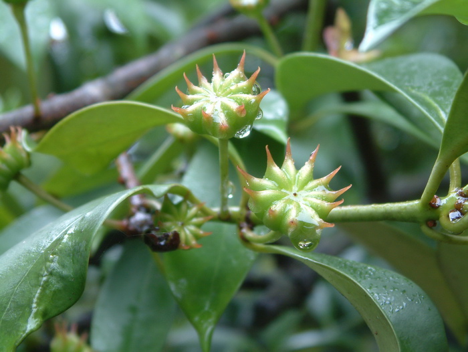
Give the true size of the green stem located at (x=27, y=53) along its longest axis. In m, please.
Looks like 0.021 m.
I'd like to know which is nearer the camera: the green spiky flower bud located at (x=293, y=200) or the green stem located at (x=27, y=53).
The green spiky flower bud.
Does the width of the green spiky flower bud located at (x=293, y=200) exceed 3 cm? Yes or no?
no
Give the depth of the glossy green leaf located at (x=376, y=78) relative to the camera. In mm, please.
It's about 112 mm away.
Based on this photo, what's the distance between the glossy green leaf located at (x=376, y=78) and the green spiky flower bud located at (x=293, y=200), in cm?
Just about 2.9 cm.
